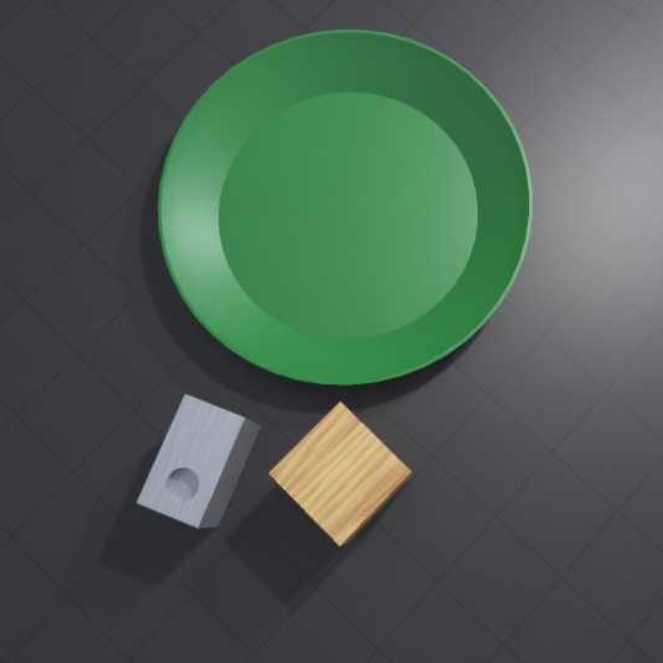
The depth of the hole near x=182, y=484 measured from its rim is 1.0 cm.
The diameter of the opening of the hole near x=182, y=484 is 1.9 cm.
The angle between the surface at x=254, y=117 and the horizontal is 36 deg.
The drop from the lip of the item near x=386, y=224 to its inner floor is 2.4 cm.
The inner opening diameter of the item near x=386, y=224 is 23.7 cm.
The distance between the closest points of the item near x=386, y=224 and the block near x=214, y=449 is 3.2 cm.
